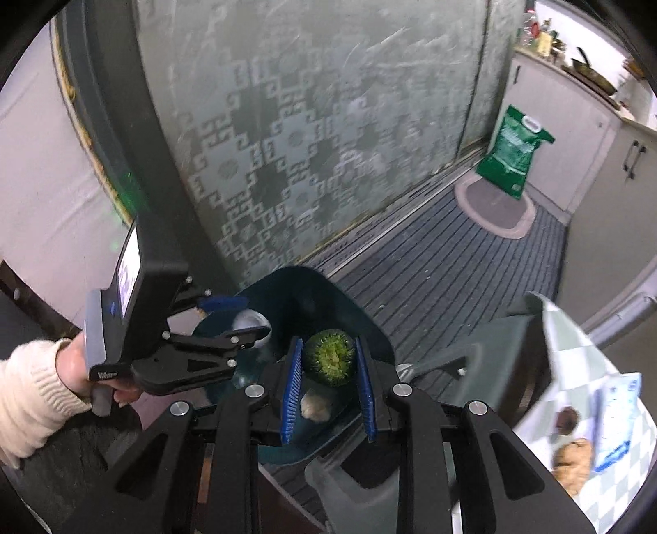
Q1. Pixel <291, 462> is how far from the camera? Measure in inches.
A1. 8.7 inches.

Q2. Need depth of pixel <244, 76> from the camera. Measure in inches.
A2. 8.1 inches.

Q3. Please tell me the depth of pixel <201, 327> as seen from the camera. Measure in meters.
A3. 0.306 meters.

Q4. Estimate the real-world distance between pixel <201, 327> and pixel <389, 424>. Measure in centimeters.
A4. 30.7 centimeters.

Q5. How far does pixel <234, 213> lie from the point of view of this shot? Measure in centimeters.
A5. 34.1 centimeters.

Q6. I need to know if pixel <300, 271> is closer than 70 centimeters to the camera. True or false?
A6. True.

